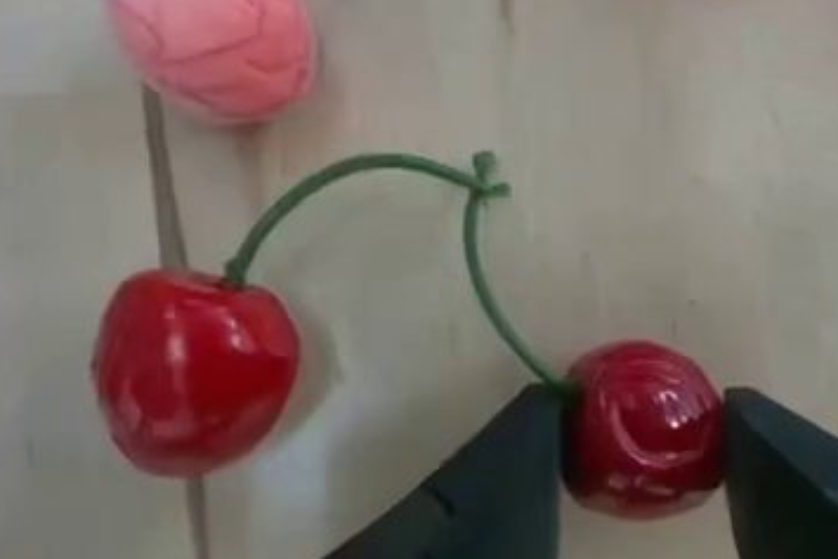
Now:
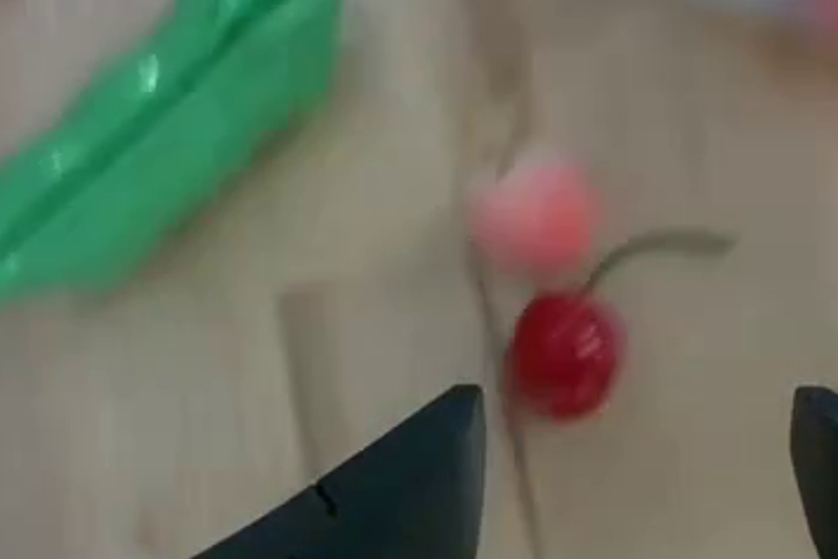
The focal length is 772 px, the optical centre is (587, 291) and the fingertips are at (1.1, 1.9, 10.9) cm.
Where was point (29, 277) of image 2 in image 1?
out of view
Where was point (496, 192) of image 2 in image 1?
out of view
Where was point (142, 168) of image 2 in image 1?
out of view
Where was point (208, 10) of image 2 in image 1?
out of view
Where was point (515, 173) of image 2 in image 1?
out of view
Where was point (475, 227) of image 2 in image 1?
[120, 32]
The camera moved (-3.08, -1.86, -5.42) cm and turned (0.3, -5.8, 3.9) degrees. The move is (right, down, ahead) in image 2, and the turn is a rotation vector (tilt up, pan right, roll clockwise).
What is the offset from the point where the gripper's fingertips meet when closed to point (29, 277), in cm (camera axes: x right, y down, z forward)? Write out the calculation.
In image 1: out of view, so can't triangulate
Depth by eye ≈ 14.0 cm
Right of the camera ≈ -10.3 cm
Down from the camera ≈ -0.3 cm
From the fingertips = (right, down, depth) - fingertips = (-10.3, -0.3, 14.0) - (1.1, 1.9, 10.9) = (-11.4, -2.2, 3.1) cm
Would closing now pinch that exact spot? no
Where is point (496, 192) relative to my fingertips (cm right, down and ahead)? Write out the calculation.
In image 1: out of view, so can't triangulate
Depth by eye ≈ 15.7 cm
Right of the camera = (x - centre x) × depth / focal length = (496 - 587) × 15.7 / 772 = -1.9 cm
Down from the camera = (y - centre y) × depth / focal length = (192 - 291) × 15.7 / 772 = -2.0 cm
From the fingertips = (right, down, depth) - fingertips = (-1.9, -2.0, 15.7) - (1.1, 1.9, 10.9) = (-3.0, -3.9, 4.8) cm
Would closing now pinch that exact spot? no
